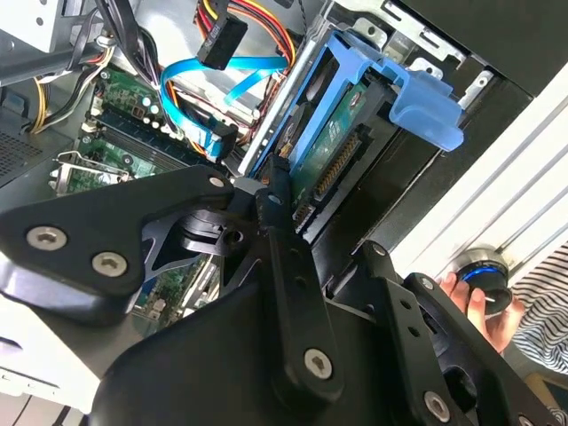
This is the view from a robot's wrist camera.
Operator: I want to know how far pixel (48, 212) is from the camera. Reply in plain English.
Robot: Pixel (48, 212) is at a depth of 7.0 centimetres.
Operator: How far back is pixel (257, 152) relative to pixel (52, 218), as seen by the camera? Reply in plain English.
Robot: The distance from the camera to pixel (257, 152) exceeds that to pixel (52, 218) by 14.6 centimetres.
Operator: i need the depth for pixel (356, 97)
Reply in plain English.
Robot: In this image, the depth of pixel (356, 97) is roughly 12.2 centimetres.
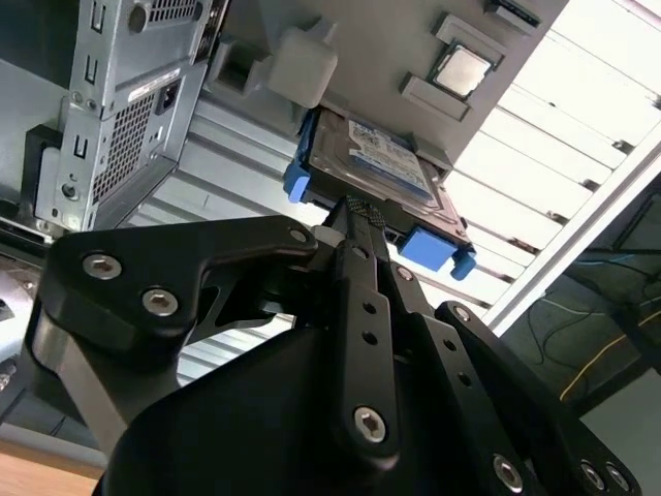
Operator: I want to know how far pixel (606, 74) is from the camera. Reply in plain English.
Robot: Pixel (606, 74) is at a depth of 32.4 centimetres.
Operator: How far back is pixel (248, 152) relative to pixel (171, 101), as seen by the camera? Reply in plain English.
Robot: The distance from the camera to pixel (248, 152) exceeds that to pixel (171, 101) by 5.3 centimetres.
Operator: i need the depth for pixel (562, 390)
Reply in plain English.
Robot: In this image, the depth of pixel (562, 390) is roughly 173.4 centimetres.
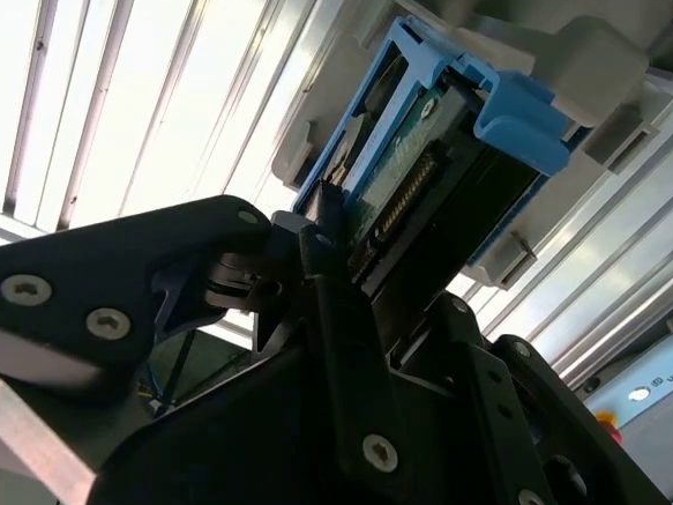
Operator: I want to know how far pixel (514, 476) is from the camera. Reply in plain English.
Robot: Pixel (514, 476) is at a depth of 7.2 centimetres.
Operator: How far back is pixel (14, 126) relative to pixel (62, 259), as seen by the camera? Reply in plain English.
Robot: The distance from the camera to pixel (14, 126) exceeds that to pixel (62, 259) by 24.3 centimetres.
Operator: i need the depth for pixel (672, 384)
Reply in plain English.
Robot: In this image, the depth of pixel (672, 384) is roughly 39.2 centimetres.
